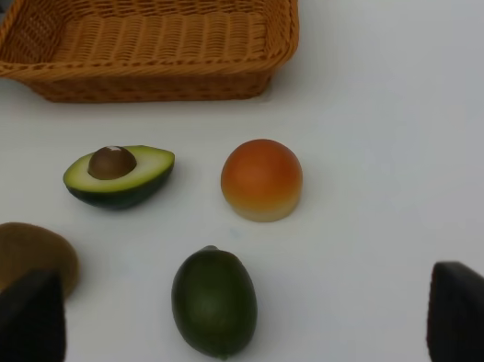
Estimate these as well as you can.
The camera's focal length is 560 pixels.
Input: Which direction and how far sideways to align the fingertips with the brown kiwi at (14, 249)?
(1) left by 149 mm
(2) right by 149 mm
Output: 1
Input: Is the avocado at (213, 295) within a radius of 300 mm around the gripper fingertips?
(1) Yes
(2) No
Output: 1
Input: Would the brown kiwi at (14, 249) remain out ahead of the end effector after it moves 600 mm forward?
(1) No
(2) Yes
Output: 1
